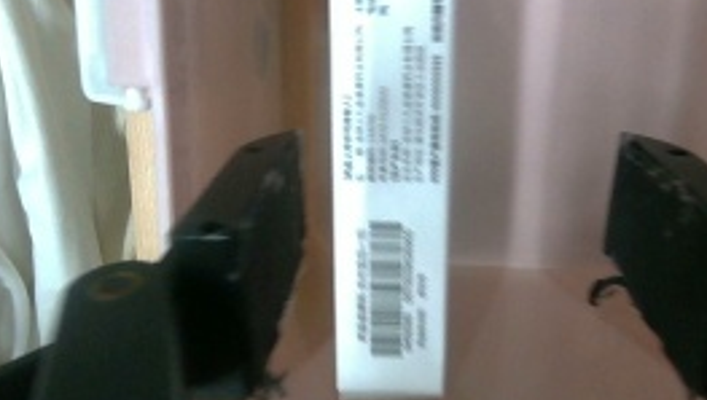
distance from camera to the spot at pixel (186, 256) (centimetres) ... 7.4
true distance the spot at pixel (404, 261) to the spot at pixel (186, 256) (centimetres) ... 5.9
the spot at pixel (404, 261) depth value (centimetres) ... 12.4
the spot at pixel (95, 293) or the spot at pixel (202, 140) farther away ... spot at pixel (202, 140)
the spot at pixel (170, 116) rearward offset from the spot at pixel (224, 232) (centimetres) ... 3.8
estimated depth of the spot at pixel (135, 326) (centimetres) ... 6.5
d(the spot at pixel (95, 293), the spot at pixel (224, 232)) (centimetres) ... 1.6
